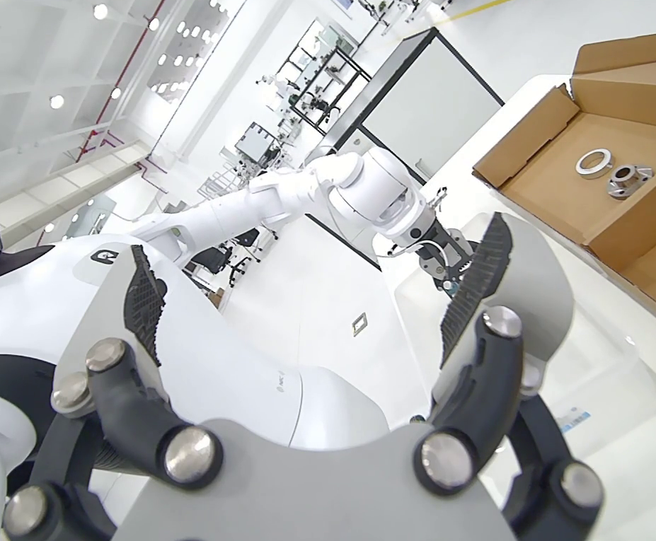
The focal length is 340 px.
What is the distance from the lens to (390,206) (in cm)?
45.6

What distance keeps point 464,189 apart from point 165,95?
20.885 feet

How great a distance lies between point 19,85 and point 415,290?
18.083 feet

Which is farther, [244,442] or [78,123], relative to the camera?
[78,123]

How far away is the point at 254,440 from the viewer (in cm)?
6.5

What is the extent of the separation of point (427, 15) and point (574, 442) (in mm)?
5546

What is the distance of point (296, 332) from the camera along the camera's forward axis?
300.8 cm

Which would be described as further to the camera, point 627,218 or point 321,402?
point 321,402

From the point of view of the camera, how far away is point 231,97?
5.533 m

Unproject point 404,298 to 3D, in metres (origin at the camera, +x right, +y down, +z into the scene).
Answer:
(0.154, 0.060, 0.731)

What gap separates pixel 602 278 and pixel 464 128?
32.77 inches

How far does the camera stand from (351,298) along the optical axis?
101.32 inches

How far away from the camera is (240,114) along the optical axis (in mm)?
5633

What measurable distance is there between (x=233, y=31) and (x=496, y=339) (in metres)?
6.622

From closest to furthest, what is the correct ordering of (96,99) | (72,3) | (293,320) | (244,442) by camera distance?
(244,442), (293,320), (72,3), (96,99)

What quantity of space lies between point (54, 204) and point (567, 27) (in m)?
6.676

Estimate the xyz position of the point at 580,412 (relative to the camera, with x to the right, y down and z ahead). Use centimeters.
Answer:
(26.1, 14.9, 36.2)

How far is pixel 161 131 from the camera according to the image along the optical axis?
18.628 feet

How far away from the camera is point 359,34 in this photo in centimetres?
521.5

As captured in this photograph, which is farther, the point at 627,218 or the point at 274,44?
the point at 274,44

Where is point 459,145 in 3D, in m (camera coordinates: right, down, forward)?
(0.439, -0.420, 1.110)

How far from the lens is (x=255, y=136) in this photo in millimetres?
5347

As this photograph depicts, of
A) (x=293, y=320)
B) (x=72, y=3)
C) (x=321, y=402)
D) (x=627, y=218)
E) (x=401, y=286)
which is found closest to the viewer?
(x=627, y=218)
